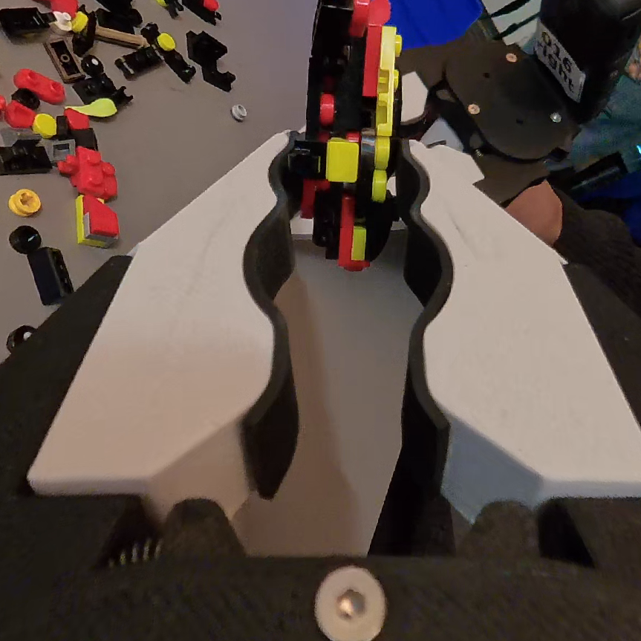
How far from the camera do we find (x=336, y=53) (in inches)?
5.11

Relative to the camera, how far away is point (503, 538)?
0.063m

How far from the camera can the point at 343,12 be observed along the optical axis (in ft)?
0.391

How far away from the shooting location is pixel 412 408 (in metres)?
0.297

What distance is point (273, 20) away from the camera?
35.4 centimetres

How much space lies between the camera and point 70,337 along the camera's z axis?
8.5 centimetres

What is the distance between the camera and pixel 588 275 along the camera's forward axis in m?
0.089
